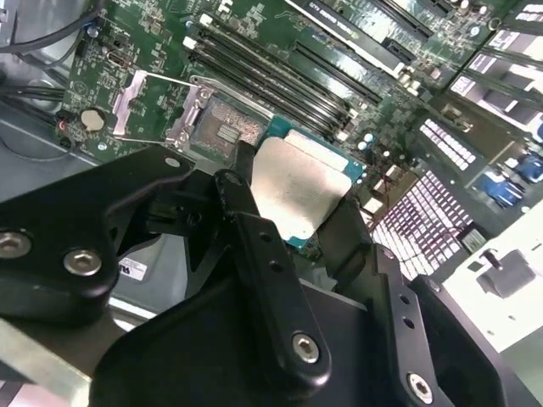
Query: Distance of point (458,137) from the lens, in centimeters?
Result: 24.7 cm
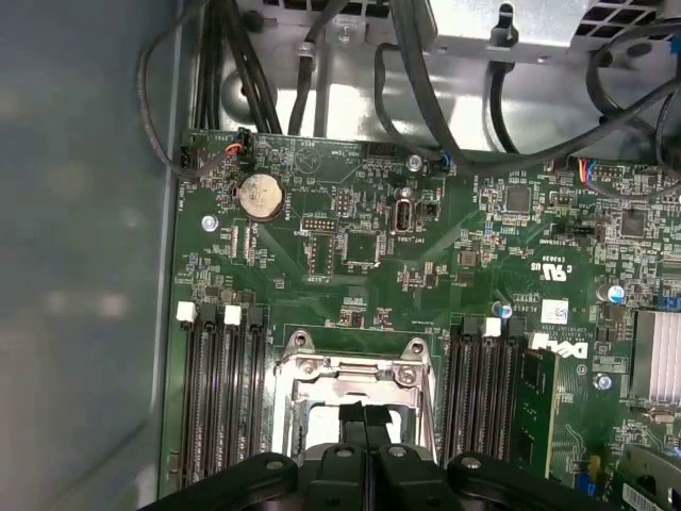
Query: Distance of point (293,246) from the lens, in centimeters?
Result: 20.3 cm
